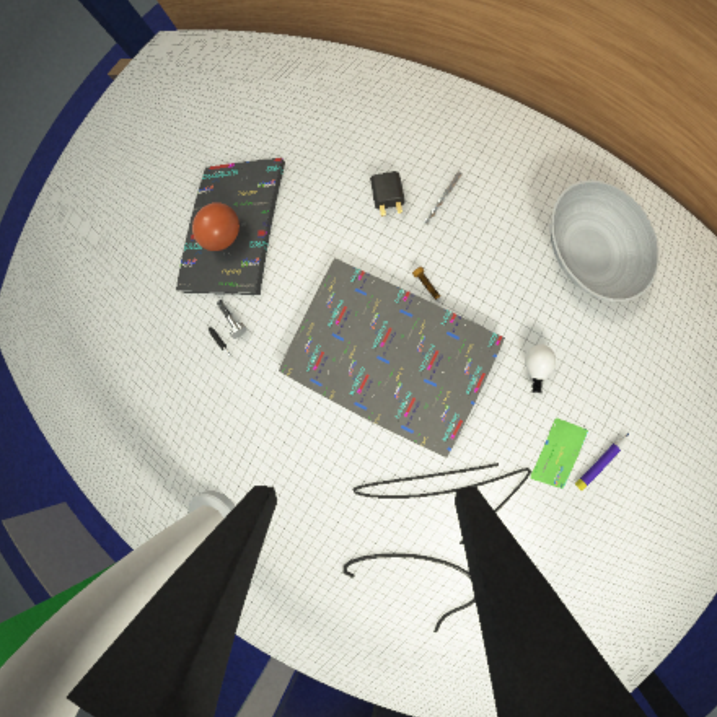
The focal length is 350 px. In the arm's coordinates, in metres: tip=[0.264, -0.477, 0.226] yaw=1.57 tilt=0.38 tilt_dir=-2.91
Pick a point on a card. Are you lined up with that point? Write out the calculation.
Card: at (559, 453)
Spot straight below the gripper: (405, 406)
Offset right in the picture: about 0.198 m
Offset up in the picture: about -0.074 m
Picture right, in the arm's axes = (cos(yaw), sin(yaw)) = (cos(1.57), sin(1.57)) = (0.001, 1.000)
Picture up, in the arm's axes = (-sin(yaw), cos(yaw)) = (-1.000, 0.001)
Move = offset right * picture right + offset up * picture up = 0.198 * (0.001, 1.000) + (-0.074) * (-1.000, 0.001) = (0.074, 0.198) m
Target = tip + move = (0.264, -0.477) + (0.074, 0.198) = (0.338, -0.279) m
Length of the move = sqrt(0.074^2 + 0.198^2) = 0.211 m
Lined up (within 0.02 m)? 0.211 >= 0.02, so no
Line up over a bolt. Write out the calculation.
Bolt: at (426, 282)
Spot straight below the gripper: (405, 406)
Offset right in the picture: about 0.027 m
Offset up in the picture: about 0.149 m
Picture right, in the arm's axes = (cos(yaw), sin(yaw)) = (cos(1.57), sin(1.57)) = (0.001, 1.000)
Picture up, in the arm's axes = (-sin(yaw), cos(yaw)) = (-1.000, 0.001)
Move = offset right * picture right + offset up * picture up = 0.027 * (0.001, 1.000) + 0.149 * (-1.000, 0.001) = (-0.149, 0.027) m
Target = tip + move = (0.264, -0.477) + (-0.149, 0.027) = (0.115, -0.450) m
Length of the move = sqrt((-0.149)^2 + 0.027^2) = 0.151 m
Lined up to begin with (within 0.02 m)? 0.151 >= 0.02, so no
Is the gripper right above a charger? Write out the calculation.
Charger: at (387, 191)
Spot straight below the gripper: (405, 406)
Offset right in the picture: about -0.019 m
Offset up in the picture: about 0.270 m
Picture right, in the arm's axes = (cos(yaw), sin(yaw)) = (cos(1.57), sin(1.57)) = (0.001, 1.000)
Picture up, in the arm's axes = (-sin(yaw), cos(yaw)) = (-1.000, 0.001)
Move = offset right * picture right + offset up * picture up = -0.019 * (0.001, 1.000) + 0.270 * (-1.000, 0.001) = (-0.270, -0.019) m
Target = tip + move = (0.264, -0.477) + (-0.270, -0.019) = (-0.006, -0.496) m
Length of the move = sqrt((-0.270)^2 + (-0.019)^2) = 0.271 m
Lined up (within 0.02 m)? 0.271 >= 0.02, so no
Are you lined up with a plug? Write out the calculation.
Plug: at (219, 341)
Spot straight below the gripper: (405, 406)
Offset right in the picture: about -0.257 m
Offset up in the picture: about 0.081 m
Picture right, in the arm's axes = (cos(yaw), sin(yaw)) = (cos(1.57), sin(1.57)) = (0.001, 1.000)
Picture up, in the arm's axes = (-sin(yaw), cos(yaw)) = (-1.000, 0.001)
Move = offset right * picture right + offset up * picture up = -0.257 * (0.001, 1.000) + 0.081 * (-1.000, 0.001) = (-0.081, -0.257) m
Target = tip + move = (0.264, -0.477) + (-0.081, -0.257) = (0.183, -0.734) m
Length of the move = sqrt((-0.081)^2 + (-0.257)^2) = 0.269 m
Lined up (within 0.02 m)? 0.269 >= 0.02, so no
